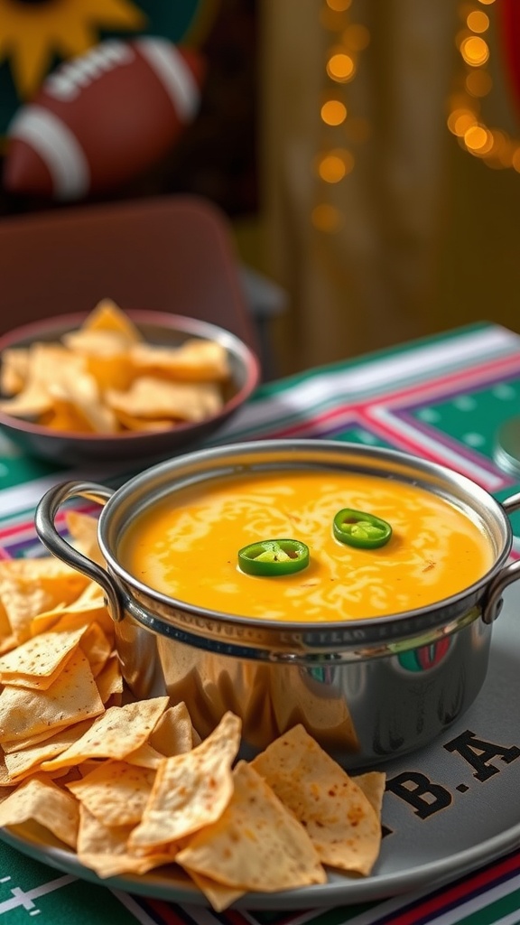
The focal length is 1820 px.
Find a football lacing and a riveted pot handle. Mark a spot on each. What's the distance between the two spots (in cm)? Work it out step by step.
Football lacing: pixel (88, 69), depth ≈ 176.8 cm
Riveted pot handle: pixel (64, 546), depth ≈ 76.0 cm
Gap across the image ≈ 42.6 cm
Depth gap = 176.8 - 76.0 = 100.8 cm
Distance = sqrt(gap across the image^2 + depth gap^2) = sqrt(42.6^2 + 100.8^2) = 109.4 cm
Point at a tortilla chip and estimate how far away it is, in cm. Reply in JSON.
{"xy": [322, 801], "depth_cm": 70.8}
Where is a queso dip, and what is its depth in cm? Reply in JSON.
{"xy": [305, 514], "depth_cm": 83.7}
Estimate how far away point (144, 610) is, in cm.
73.5
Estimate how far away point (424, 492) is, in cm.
85.7
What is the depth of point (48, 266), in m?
1.38
